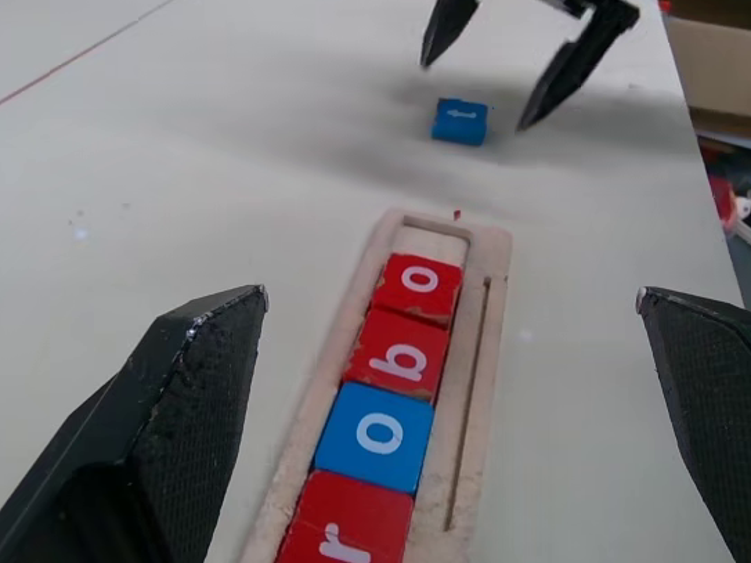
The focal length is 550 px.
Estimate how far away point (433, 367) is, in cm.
18.8
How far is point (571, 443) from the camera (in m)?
0.182
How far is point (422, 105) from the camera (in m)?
0.334
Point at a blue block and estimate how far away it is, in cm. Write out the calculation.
Position in the image: (374, 440)
Endpoints: (328, 423), (425, 450)
Size in pixels = sqrt((425 - 328)**2 + (450 - 423)**2) = 101 px
True size ~ 3.1 cm
Distance = focal length * true size / size in pixels = 550 * 3.1 / 101 = 16.9 cm
